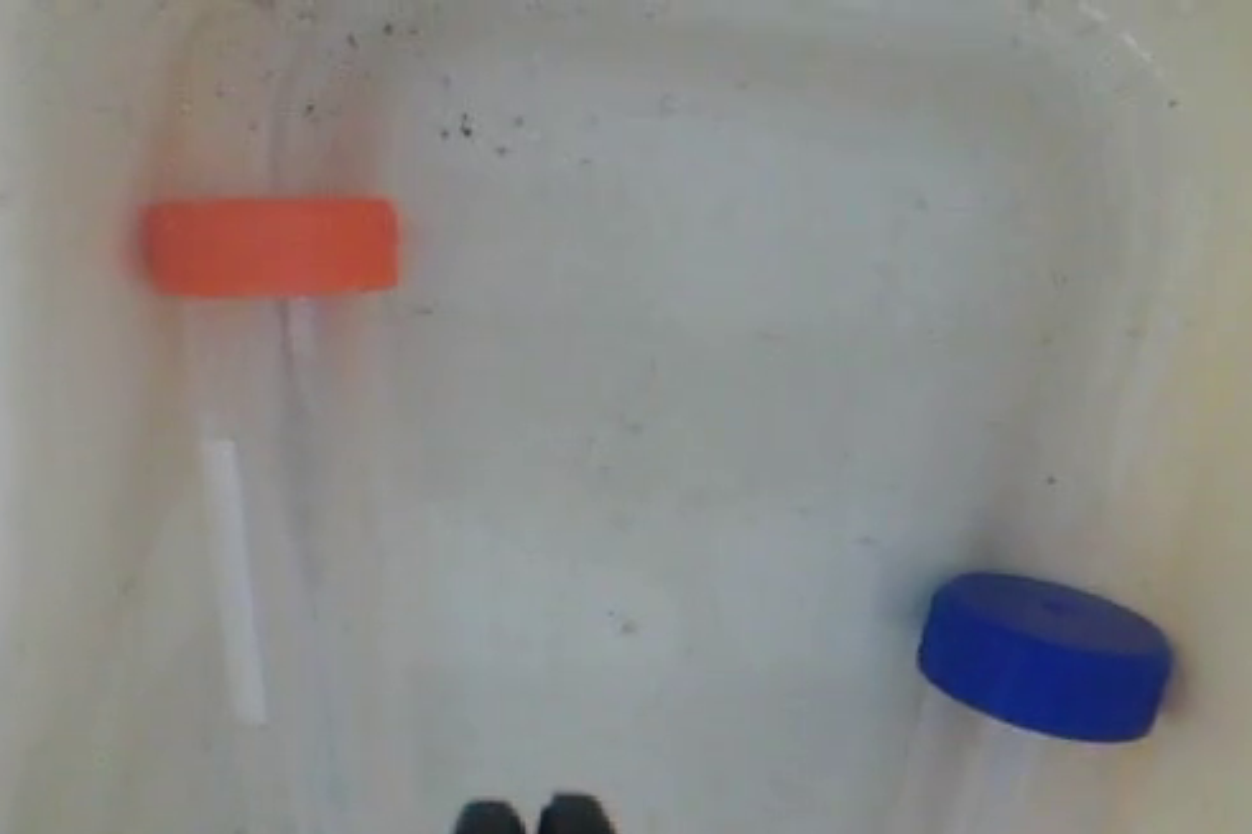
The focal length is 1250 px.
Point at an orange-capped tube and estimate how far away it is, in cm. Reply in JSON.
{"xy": [271, 251], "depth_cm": 17.0}
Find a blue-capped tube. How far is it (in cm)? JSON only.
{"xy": [1041, 654], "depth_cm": 17.9}
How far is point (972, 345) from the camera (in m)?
0.20
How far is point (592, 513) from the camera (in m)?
0.21
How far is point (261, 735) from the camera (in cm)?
21.8
